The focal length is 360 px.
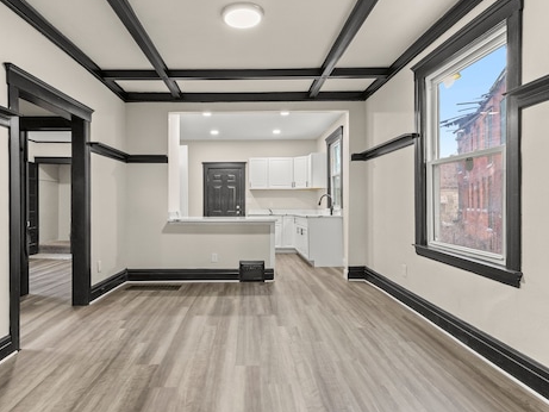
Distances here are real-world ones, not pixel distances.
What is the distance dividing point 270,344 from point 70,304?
2366 mm

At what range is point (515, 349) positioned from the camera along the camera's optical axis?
2.30 metres

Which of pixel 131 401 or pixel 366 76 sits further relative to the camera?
pixel 366 76

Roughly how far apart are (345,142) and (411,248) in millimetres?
1935

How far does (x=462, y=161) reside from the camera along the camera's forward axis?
3004 millimetres

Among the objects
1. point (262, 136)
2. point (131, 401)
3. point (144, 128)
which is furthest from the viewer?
point (262, 136)

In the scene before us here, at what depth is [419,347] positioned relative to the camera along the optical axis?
2745 mm

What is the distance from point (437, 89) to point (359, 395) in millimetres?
2685

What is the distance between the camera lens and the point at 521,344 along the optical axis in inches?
88.9

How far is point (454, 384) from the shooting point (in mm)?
2204

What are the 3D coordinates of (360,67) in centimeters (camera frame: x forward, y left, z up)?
(406, -94, 154)

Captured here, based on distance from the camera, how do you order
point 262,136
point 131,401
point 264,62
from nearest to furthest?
point 131,401, point 264,62, point 262,136

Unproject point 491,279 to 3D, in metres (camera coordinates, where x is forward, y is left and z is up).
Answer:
(2.51, -1.42, -0.48)

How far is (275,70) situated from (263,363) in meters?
3.04

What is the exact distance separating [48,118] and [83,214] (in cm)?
156

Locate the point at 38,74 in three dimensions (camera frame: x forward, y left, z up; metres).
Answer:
(2.71, 1.89, 1.06)

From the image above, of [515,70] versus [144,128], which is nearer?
[515,70]

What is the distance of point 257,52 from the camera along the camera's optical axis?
3569 mm

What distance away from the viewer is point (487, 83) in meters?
2.74

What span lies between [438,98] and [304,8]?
4.87 ft

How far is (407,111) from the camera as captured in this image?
12.2ft

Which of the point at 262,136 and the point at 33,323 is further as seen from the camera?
the point at 262,136

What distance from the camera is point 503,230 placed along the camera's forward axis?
2.52m
